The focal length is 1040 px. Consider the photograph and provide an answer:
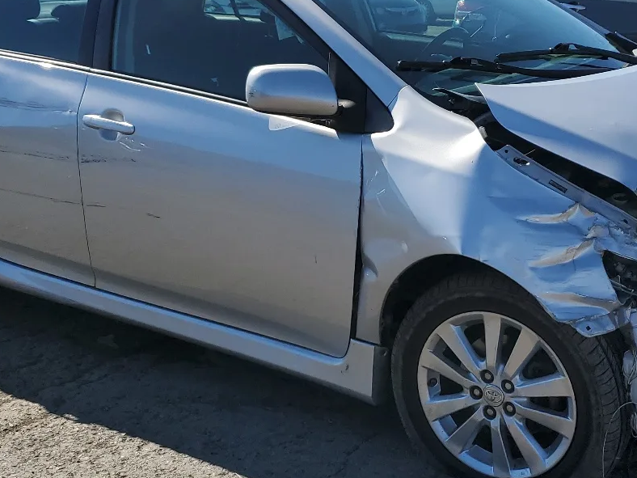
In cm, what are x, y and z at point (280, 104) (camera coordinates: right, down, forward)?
(-12, -44, 340)

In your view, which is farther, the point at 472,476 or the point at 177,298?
the point at 177,298

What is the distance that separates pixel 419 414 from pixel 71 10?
7.25 ft

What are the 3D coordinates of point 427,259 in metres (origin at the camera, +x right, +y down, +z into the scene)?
(0.34, 0.06, 3.23)

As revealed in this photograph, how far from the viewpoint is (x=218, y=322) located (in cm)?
389

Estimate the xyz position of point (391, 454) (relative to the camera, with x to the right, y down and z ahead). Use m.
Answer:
(0.26, 0.75, 3.63)

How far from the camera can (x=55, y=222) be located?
14.0ft

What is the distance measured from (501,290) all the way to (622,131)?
628mm

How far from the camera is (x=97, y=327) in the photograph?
489 centimetres

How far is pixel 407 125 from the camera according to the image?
11.0 ft

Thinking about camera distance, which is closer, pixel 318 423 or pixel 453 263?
pixel 453 263

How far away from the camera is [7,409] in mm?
4095

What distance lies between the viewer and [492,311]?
10.3ft

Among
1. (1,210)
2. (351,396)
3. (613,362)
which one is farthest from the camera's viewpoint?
(1,210)

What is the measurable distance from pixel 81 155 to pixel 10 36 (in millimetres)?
828

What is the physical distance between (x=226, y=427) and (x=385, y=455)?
2.05ft

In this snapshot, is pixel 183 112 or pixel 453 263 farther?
pixel 183 112

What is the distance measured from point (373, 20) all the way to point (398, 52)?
8.2 inches

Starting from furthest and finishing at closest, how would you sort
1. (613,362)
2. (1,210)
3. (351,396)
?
(1,210)
(351,396)
(613,362)

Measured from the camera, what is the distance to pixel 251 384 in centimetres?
424

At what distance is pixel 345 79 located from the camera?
11.5 ft

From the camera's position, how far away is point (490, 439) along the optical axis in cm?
337

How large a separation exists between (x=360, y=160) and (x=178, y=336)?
1.11m
